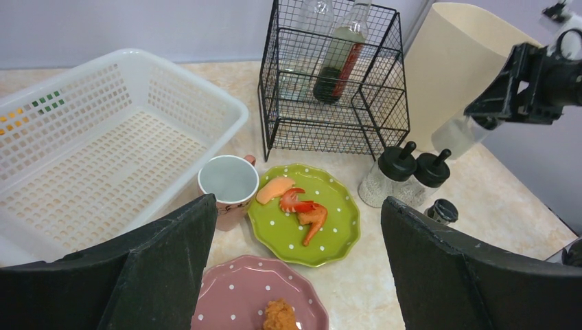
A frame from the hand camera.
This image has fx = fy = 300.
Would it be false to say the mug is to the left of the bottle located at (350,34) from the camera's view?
no
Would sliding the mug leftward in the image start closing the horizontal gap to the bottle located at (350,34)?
no
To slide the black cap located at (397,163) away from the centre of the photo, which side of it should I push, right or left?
left
